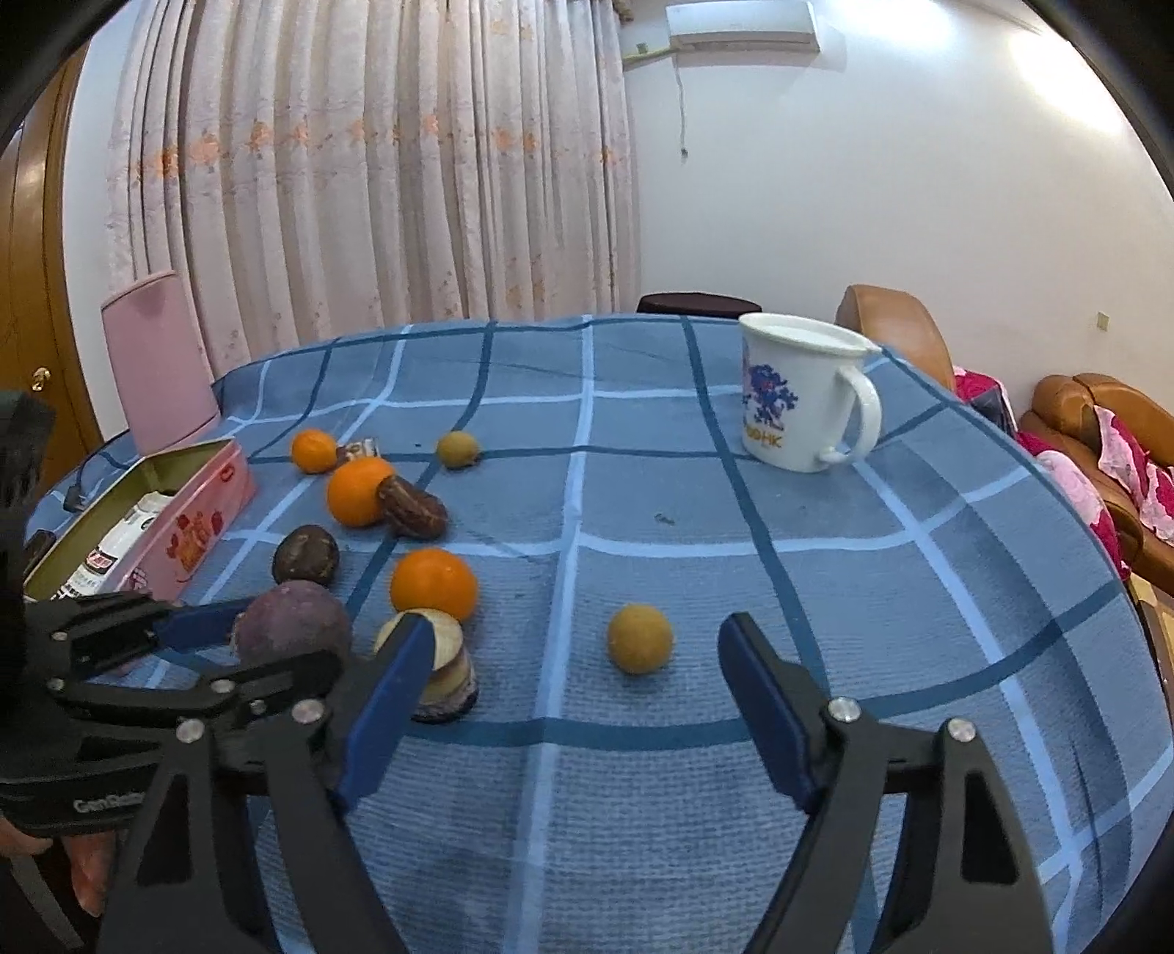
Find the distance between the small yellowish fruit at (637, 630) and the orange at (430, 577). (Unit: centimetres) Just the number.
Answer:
8.3
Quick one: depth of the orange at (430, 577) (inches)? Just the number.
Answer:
6.7
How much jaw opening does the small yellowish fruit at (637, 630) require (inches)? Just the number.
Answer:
1.0
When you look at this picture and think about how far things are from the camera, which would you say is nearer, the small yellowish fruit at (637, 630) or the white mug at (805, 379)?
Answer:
small yellowish fruit
